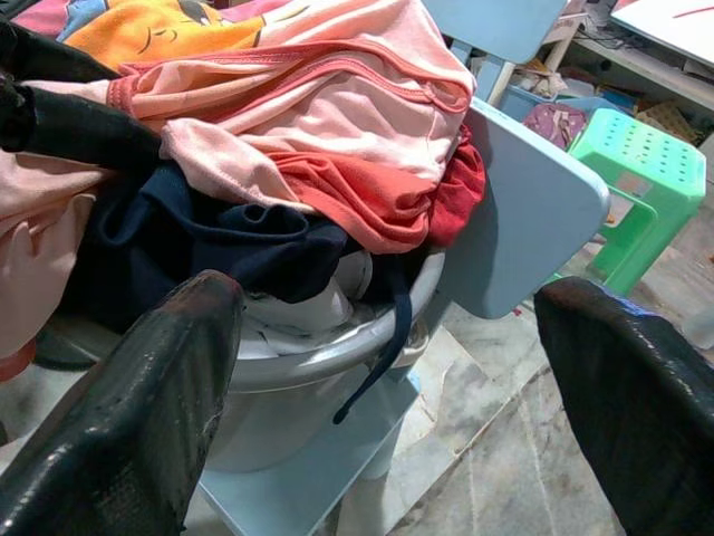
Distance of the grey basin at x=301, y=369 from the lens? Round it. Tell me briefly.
Around 10 in.
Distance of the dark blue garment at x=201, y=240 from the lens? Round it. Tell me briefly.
Around 9 in.
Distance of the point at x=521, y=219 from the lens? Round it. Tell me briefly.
Around 17 in.
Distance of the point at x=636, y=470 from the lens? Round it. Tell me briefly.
Around 3 in.
